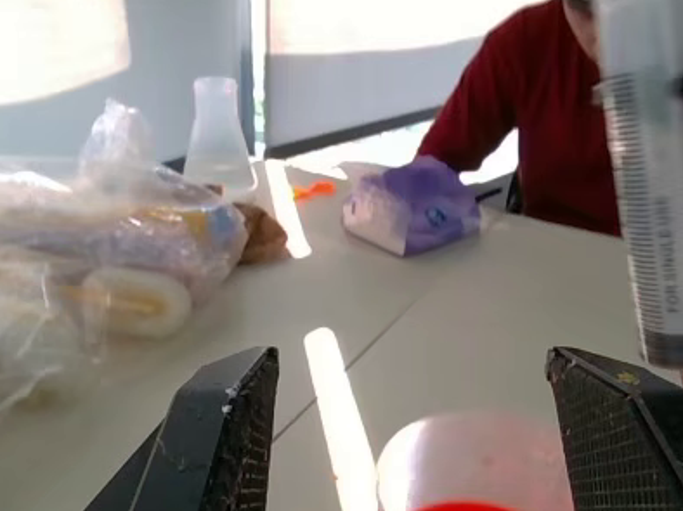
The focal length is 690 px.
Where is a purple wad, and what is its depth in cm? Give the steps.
Location: (403, 206)
Opposite edges: (346, 228), (472, 190)
Apparent size = √((472 - 346)² + (228 - 190)²) = 132 px
Physical size ≈ 14.3 cm
Distance = focal length × physical size / apparent size = 690 × 14.3 / 132 = 74.8 cm
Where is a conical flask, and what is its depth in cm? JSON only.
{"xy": [219, 122], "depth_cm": 77.5}
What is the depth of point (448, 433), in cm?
28.3
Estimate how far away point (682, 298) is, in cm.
23.7
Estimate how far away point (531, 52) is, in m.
1.009
